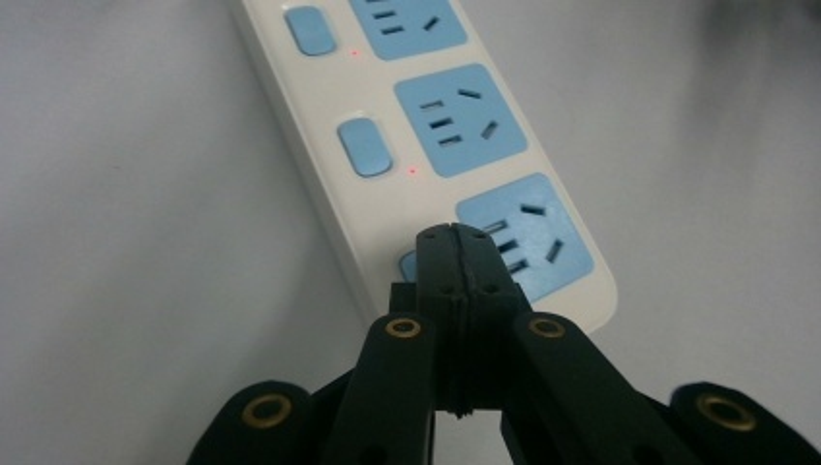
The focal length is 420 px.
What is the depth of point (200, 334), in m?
0.121
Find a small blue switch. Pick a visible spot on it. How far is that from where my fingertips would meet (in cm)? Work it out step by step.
Where the fingertips would meet: pixel (446, 260), depth ≈ 11.4 cm
Small blue switch: pixel (312, 33), depth ≈ 12.9 cm
Forward = object depth - fingertip depth = 12.9 - 11.4 = 1.5 cm
Right of the fingertips ≈ -4.0 cm
Down from the fingertips ≈ -6.9 cm
Distance = √(forward² + right² + down²) = √(1.5² + (-4.0)² + (-6.9)²) = 8.1 cm
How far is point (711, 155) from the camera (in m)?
0.194
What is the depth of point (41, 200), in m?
0.122
